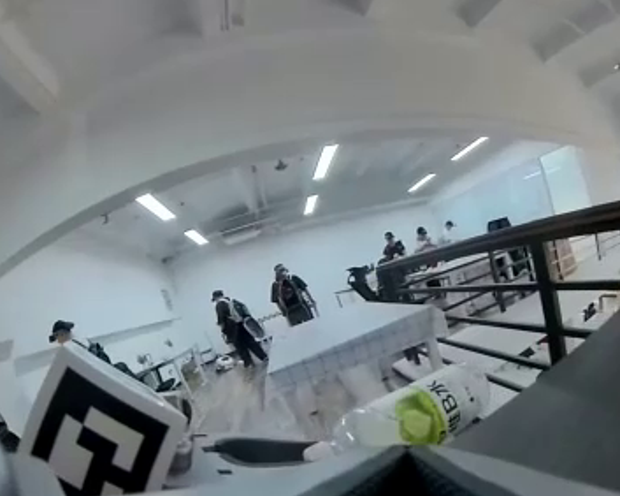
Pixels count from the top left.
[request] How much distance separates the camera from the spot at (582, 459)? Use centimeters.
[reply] 11.5
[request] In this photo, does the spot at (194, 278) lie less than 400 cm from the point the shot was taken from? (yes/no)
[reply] No
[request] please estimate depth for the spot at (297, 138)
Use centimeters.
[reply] 219.0
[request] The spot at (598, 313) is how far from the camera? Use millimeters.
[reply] 2287
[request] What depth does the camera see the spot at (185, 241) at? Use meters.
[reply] 6.412
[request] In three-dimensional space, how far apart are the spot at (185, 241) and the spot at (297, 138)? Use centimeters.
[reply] 506.9
